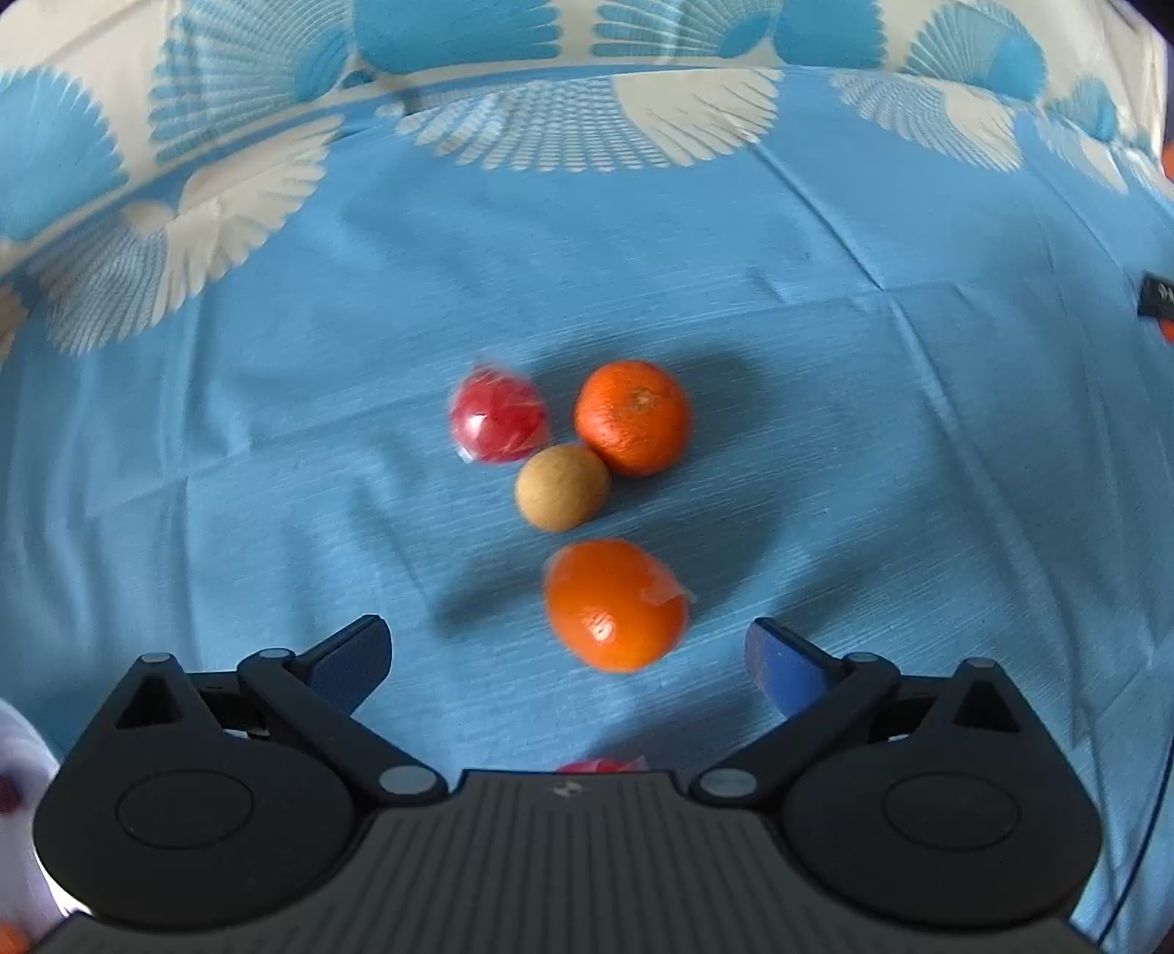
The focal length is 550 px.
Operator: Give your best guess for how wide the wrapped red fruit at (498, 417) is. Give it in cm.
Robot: 3.1 centimeters
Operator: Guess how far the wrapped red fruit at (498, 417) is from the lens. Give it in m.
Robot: 0.165 meters
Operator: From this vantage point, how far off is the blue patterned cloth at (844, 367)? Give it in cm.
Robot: 19.5 centimeters
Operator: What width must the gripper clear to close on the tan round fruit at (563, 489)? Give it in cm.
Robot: 2.9 centimeters
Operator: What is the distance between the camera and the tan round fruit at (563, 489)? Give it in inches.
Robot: 6.3 inches
